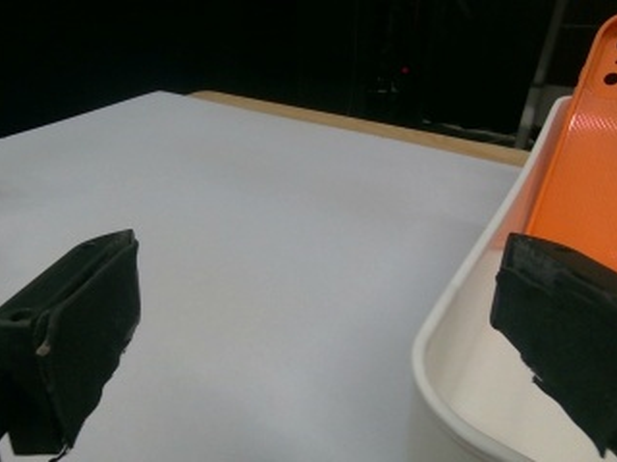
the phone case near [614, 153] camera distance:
26.9 centimetres
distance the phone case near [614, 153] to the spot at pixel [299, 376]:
23.2 centimetres
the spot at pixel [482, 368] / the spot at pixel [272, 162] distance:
28.3 centimetres
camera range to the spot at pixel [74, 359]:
6.4 centimetres
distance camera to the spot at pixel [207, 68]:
149.9 centimetres
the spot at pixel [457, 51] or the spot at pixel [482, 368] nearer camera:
The spot at pixel [482, 368]
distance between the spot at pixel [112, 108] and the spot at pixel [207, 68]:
100.2 centimetres
